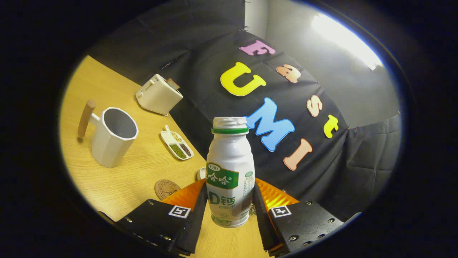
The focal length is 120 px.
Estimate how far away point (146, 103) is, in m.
0.542
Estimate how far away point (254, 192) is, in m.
0.116
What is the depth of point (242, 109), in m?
0.920
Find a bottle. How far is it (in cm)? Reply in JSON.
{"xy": [229, 173], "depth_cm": 10.2}
